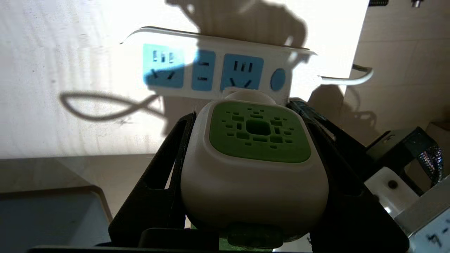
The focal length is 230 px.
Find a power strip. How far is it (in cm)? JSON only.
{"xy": [199, 66], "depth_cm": 18.6}
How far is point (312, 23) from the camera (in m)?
0.205
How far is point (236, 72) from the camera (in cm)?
19.1
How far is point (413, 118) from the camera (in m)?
1.175
